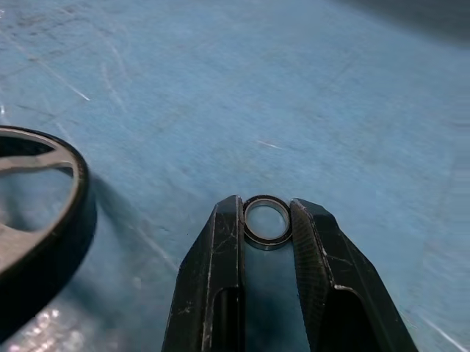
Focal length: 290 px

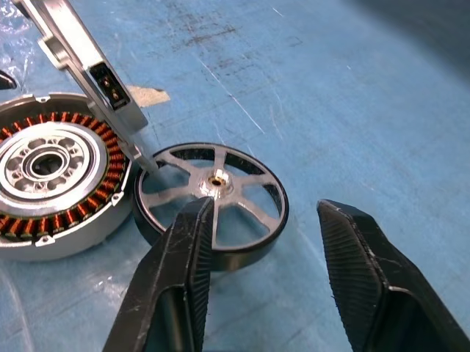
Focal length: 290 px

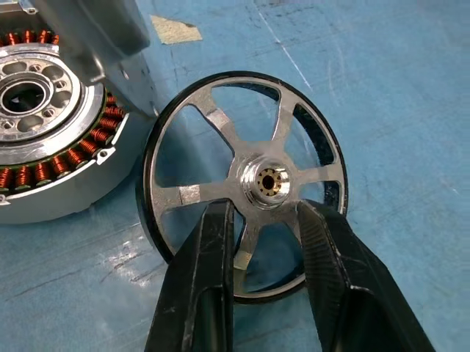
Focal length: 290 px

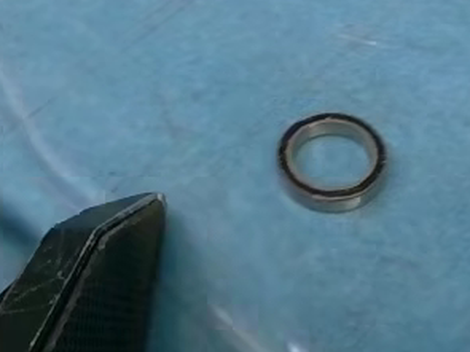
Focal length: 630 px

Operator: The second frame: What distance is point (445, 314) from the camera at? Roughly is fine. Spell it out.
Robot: fifty-seven millimetres
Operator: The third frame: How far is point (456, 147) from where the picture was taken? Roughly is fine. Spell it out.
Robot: one hundred sixty-five millimetres
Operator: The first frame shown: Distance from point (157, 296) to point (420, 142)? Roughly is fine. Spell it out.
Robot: one hundred forty-three millimetres
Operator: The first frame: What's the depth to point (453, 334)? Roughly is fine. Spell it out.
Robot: ninety-one millimetres
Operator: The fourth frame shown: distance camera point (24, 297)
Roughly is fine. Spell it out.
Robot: seventy millimetres
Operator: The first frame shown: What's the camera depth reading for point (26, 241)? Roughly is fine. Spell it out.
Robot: sixty-six millimetres
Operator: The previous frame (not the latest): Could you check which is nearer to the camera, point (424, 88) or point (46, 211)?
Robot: point (46, 211)
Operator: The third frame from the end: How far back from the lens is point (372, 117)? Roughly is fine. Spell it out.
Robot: two hundred forty-six millimetres
